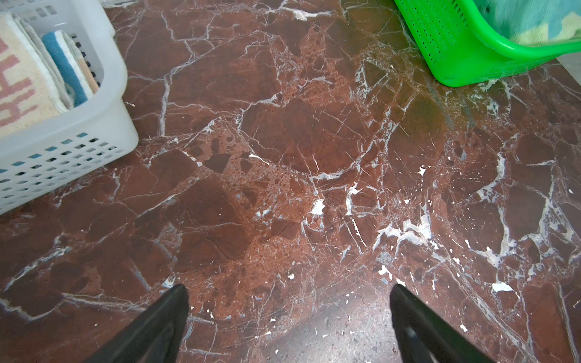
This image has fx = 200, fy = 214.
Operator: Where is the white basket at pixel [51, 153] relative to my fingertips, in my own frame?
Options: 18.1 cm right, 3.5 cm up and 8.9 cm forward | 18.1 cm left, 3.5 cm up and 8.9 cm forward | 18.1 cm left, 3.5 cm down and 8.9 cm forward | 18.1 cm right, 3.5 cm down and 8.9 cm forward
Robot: 18.1 cm left, 3.5 cm up and 8.9 cm forward
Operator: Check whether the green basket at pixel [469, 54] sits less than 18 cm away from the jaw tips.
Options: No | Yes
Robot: No
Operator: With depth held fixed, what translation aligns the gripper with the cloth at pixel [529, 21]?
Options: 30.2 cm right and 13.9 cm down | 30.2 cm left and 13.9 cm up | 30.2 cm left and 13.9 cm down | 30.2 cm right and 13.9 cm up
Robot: 30.2 cm right and 13.9 cm up
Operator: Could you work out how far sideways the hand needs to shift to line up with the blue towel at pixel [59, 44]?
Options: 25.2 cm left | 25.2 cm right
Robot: 25.2 cm left
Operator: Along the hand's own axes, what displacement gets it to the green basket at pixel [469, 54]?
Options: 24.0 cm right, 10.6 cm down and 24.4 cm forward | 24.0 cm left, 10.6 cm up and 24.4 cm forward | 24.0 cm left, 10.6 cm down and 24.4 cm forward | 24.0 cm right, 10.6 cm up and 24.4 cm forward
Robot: 24.0 cm right, 10.6 cm up and 24.4 cm forward
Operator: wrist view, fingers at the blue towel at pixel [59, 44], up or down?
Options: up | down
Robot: up
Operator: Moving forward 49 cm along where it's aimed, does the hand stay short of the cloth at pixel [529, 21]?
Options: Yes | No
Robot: No
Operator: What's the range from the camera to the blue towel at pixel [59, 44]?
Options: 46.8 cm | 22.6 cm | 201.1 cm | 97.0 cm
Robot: 22.6 cm
